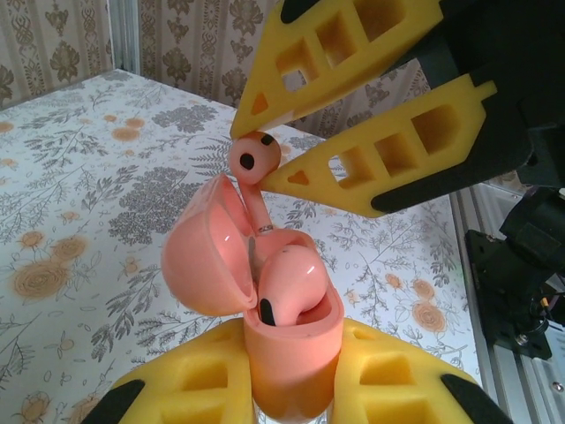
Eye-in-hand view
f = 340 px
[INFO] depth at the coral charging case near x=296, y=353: 6.4 cm
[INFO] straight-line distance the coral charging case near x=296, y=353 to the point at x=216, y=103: 68.2 cm
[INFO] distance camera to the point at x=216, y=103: 68.6 cm
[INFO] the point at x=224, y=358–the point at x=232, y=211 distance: 4.0 cm
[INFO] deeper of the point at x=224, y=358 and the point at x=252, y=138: the point at x=252, y=138
